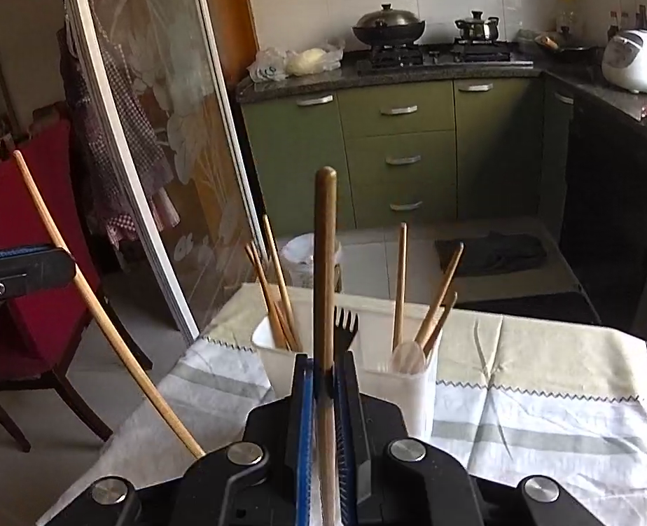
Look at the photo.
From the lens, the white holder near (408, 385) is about 0.9 ft away.
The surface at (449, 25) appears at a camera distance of 6.2 ft.
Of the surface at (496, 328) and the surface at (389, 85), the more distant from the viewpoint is the surface at (389, 85).
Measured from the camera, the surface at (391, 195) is 6.2 ft away.
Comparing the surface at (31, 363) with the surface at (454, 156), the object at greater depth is the surface at (454, 156).
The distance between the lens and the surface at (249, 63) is 6.3 ft.
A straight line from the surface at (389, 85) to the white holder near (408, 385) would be 5.0 ft long.
